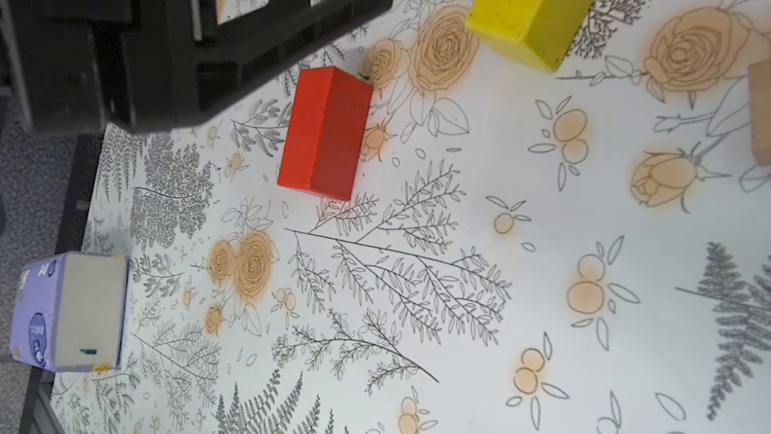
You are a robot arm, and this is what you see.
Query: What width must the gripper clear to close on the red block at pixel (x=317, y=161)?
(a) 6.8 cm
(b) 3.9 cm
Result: b
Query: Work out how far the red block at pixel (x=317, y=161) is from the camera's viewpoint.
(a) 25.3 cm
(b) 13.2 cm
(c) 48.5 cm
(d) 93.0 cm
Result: a
